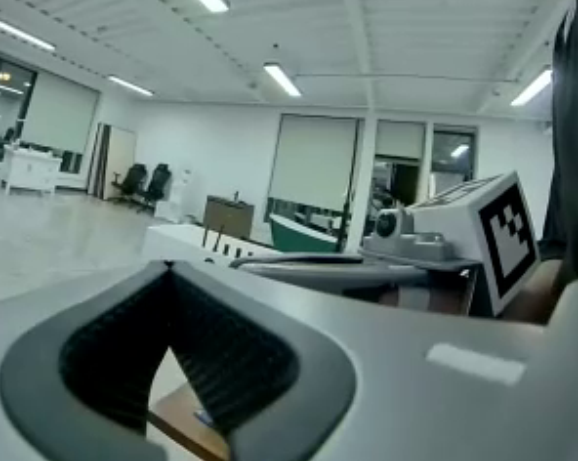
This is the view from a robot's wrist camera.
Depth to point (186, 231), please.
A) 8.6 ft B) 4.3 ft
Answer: A
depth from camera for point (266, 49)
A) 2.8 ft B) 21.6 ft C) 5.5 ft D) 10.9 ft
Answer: D
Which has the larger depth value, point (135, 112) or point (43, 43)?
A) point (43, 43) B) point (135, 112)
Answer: B
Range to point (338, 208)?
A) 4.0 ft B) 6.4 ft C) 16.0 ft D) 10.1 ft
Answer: C
